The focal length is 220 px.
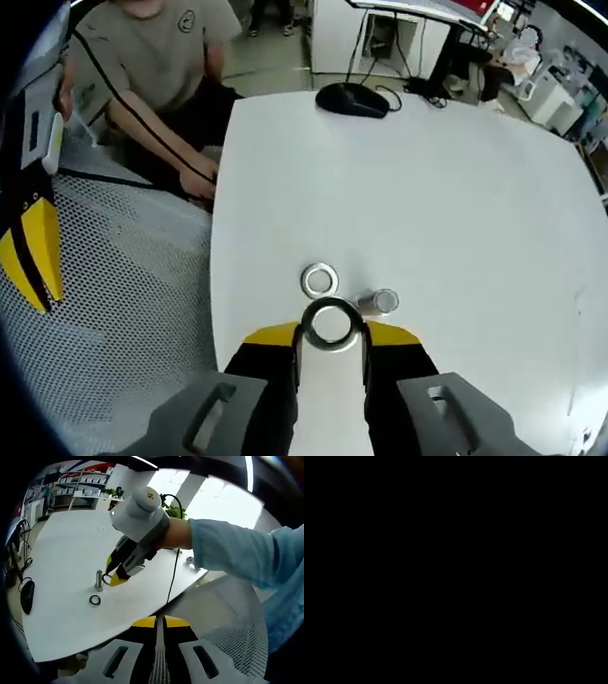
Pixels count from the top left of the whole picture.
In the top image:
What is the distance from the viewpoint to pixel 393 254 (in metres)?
0.218

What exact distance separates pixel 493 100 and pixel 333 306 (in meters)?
2.308

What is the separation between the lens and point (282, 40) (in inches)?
87.23

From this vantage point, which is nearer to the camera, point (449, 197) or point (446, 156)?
point (449, 197)

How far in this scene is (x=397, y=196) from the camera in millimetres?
245

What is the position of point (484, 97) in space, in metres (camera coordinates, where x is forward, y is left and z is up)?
(1.251, -1.596, 1.191)

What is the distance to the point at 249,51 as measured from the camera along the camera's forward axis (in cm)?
212.5

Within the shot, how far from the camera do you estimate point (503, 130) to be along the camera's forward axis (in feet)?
0.991

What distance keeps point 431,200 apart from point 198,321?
1.026 feet

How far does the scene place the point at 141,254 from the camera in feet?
0.560

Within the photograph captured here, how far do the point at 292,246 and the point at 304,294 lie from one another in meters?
0.051

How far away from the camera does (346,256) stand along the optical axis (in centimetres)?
22.1

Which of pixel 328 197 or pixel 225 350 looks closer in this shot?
pixel 225 350

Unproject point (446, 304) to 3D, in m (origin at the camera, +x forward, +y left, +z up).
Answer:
(0.192, -0.151, -0.083)

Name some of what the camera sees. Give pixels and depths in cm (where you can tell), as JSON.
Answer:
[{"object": "table", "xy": [445, 203], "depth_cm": 23.9}, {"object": "stud", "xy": [377, 303], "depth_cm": 13.8}, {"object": "washer", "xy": [330, 323], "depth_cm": 19.5}, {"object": "seated person", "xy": [169, 57]}]

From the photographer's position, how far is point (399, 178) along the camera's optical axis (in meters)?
0.254

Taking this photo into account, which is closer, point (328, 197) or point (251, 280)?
point (251, 280)

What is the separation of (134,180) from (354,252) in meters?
0.226
